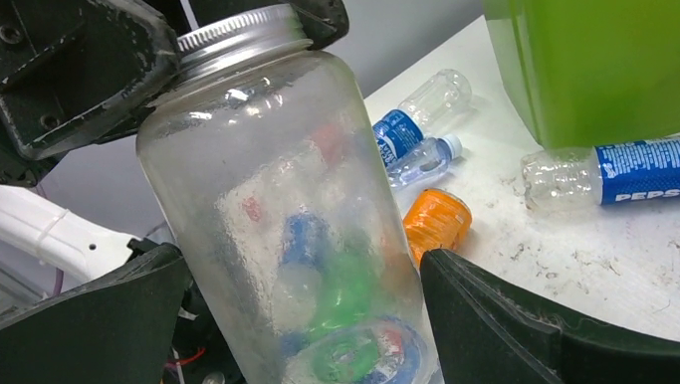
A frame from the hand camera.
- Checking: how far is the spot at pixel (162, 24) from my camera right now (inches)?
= 3.8
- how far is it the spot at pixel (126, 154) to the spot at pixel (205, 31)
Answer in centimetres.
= 64.2
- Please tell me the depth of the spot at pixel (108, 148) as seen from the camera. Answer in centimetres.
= 65.1
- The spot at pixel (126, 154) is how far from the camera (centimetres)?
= 66.9
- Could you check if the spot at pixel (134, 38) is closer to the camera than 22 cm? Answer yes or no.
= Yes.
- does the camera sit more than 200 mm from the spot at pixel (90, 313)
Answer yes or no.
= No.
